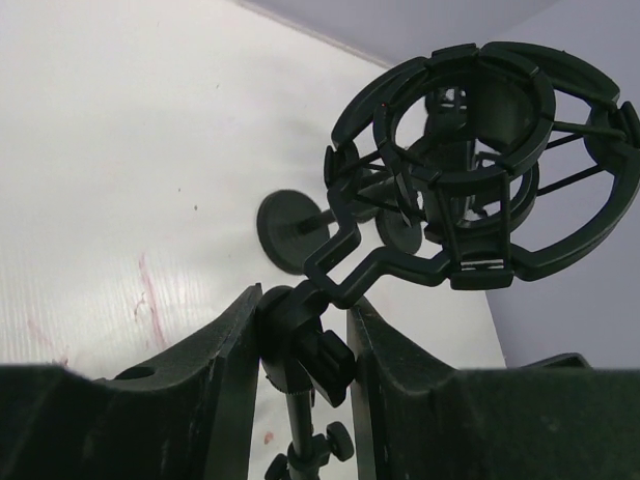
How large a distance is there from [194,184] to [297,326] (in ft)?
1.161

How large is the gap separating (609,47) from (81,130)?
867 mm

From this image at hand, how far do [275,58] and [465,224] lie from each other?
54.6 cm

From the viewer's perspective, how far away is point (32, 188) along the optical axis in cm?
32.9

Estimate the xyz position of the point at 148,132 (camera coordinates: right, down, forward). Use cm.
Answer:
(-17.4, -11.0, 41.5)

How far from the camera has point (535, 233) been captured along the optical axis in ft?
2.737

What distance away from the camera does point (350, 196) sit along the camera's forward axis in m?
0.140

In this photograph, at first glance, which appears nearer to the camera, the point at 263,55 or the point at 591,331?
the point at 263,55

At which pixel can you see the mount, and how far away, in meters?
(477, 272), 0.115 meters

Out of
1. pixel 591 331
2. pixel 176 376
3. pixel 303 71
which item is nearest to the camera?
pixel 176 376

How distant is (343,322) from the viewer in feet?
1.724

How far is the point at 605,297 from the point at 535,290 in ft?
0.403

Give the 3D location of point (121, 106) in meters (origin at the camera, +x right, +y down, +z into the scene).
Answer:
(-0.196, -0.132, 0.402)

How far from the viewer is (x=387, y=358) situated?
8.3 cm

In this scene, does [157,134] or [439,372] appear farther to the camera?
[157,134]

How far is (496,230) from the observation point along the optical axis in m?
0.116

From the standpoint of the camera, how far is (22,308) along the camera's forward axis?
30.2 centimetres

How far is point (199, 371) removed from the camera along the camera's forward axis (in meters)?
0.074
